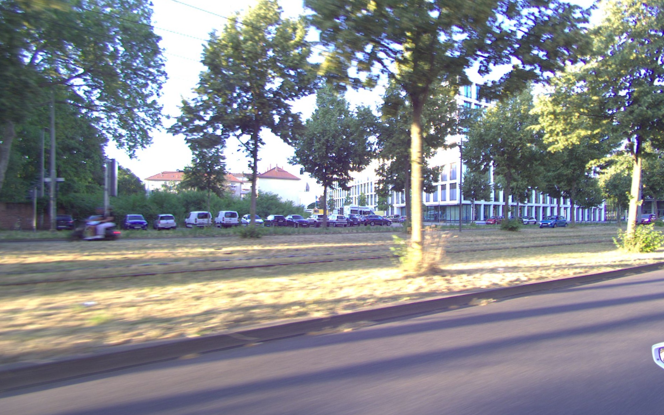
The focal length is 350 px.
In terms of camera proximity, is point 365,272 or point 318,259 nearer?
point 365,272

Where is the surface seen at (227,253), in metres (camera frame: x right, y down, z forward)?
(-3.24, 1.36, 10.71)

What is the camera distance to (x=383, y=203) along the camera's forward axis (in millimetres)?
72629

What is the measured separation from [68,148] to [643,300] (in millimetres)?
64070

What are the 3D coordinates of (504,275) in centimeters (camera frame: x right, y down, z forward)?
(341, 129, 680)

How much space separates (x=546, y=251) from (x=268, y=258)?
8.89 m

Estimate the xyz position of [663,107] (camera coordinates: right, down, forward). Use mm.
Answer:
(9870, -2872, 10268)

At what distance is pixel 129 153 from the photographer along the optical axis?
98.1ft

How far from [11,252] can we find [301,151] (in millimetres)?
20868

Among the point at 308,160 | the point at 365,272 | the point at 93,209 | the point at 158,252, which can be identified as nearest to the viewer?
the point at 365,272

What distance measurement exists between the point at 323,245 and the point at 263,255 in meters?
3.37

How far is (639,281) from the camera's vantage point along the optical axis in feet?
24.3

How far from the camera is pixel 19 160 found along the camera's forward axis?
40.6 m

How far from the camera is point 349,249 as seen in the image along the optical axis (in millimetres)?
11648

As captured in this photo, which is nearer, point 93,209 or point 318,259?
point 318,259

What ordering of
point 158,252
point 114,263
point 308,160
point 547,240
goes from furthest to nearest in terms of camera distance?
1. point 308,160
2. point 547,240
3. point 158,252
4. point 114,263

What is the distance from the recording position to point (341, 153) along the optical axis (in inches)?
1256

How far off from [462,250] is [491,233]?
988 centimetres

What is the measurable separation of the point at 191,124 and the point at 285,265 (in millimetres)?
9207

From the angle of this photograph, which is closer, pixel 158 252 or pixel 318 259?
pixel 318 259

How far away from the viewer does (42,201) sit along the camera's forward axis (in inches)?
1258

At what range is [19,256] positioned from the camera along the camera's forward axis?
9372 mm

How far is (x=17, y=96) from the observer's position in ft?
41.8
